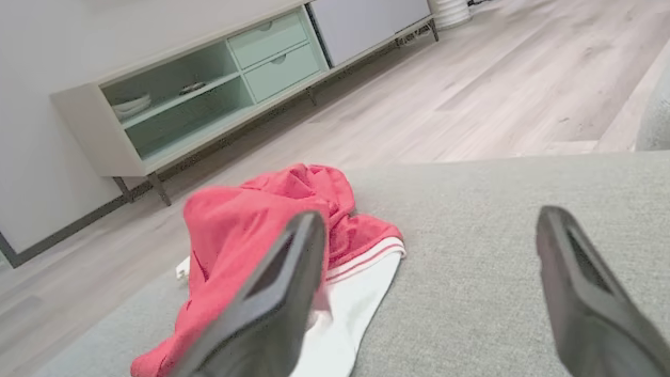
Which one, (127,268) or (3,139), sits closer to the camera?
(127,268)

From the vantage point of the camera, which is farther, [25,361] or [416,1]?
[416,1]

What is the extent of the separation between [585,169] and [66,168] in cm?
220.5

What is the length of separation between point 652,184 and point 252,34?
2184mm

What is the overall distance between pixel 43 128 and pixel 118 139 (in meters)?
0.325

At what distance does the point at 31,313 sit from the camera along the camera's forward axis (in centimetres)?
170.8

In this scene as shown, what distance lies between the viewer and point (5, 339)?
63.27 inches

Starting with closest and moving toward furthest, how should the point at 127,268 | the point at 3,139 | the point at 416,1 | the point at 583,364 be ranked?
the point at 583,364 < the point at 127,268 < the point at 3,139 < the point at 416,1

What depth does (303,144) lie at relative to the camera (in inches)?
86.52

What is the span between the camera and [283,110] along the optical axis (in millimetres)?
2915

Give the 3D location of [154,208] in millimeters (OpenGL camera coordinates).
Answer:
(-687, -78, -2173)

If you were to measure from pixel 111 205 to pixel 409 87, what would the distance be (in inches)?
53.89

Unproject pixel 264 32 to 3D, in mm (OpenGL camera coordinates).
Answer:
(-302, 681, -2371)

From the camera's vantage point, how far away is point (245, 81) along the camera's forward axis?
2.324 meters

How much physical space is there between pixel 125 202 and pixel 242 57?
78.8 centimetres

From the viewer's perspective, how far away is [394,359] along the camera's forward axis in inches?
11.05

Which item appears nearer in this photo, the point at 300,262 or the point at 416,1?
the point at 300,262

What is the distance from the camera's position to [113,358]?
435 millimetres

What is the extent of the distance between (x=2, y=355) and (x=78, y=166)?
36.01 inches

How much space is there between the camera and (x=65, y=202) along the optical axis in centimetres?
223.2

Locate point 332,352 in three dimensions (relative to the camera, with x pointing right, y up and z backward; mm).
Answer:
(-1, -92, -298)

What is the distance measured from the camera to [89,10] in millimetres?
2246

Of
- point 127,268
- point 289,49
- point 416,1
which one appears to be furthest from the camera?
point 416,1
